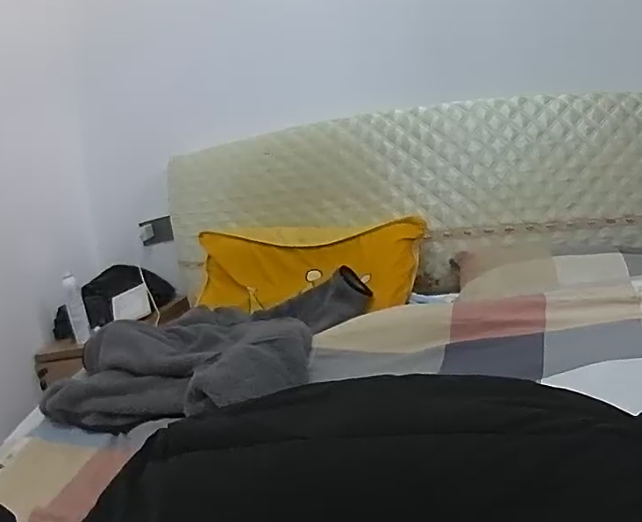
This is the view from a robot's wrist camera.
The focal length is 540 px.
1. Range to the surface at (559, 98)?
The depth of the surface at (559, 98) is 126 cm.
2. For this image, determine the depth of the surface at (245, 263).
The distance from the camera to the surface at (245, 263) is 146 cm.
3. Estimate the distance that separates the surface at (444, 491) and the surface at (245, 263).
A straight line from the surface at (444, 491) to the surface at (245, 263) would be 116 cm long.
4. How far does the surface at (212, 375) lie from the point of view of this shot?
Relative to the camera, the surface at (212, 375) sits at a depth of 85 cm.
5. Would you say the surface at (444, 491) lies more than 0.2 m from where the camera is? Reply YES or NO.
YES
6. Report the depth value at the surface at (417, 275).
The camera is separated from the surface at (417, 275) by 144 cm.
